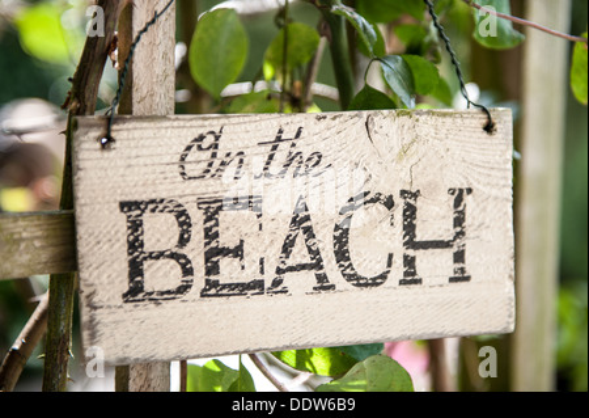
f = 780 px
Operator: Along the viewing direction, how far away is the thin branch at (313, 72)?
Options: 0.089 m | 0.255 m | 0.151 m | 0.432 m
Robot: 0.432 m
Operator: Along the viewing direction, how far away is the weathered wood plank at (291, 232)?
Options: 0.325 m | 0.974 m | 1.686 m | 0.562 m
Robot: 0.325 m
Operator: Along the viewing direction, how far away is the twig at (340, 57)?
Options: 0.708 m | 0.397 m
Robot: 0.397 m
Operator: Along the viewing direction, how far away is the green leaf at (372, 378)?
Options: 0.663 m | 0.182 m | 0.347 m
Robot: 0.347 m
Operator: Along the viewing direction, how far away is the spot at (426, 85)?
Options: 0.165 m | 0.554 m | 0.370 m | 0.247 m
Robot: 0.370 m
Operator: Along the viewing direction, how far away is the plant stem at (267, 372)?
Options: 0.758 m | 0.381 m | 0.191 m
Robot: 0.381 m
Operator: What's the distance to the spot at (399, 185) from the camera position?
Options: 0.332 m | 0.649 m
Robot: 0.332 m
